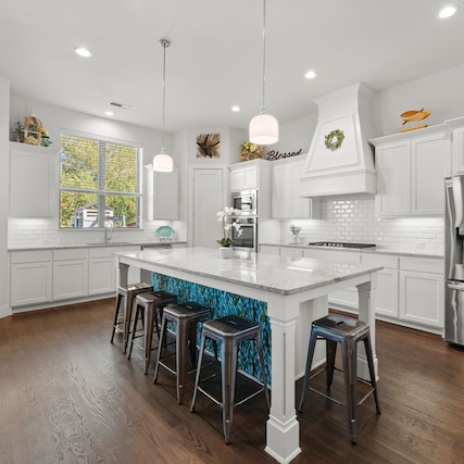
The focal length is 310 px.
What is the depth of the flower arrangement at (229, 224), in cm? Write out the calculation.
Opposite edges: (229, 206), (228, 247)
Real span: about 39.3 cm
Span in the image = sqrt((229 - 228)^2 + (247 - 206)^2) = 41 px
Depth = focal length * real span / span in the image = 310 * 39.3 / 41 = 297.1 cm
